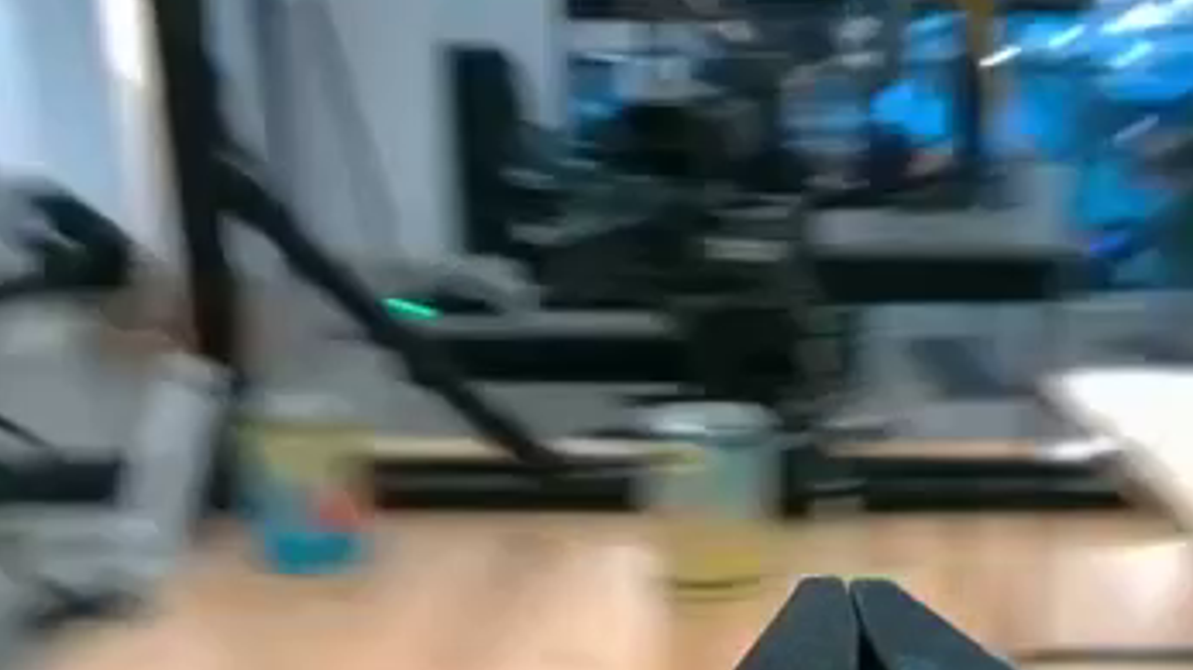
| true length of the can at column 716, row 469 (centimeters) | 10 |
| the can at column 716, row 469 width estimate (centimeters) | 7 |
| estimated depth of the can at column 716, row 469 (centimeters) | 61 |
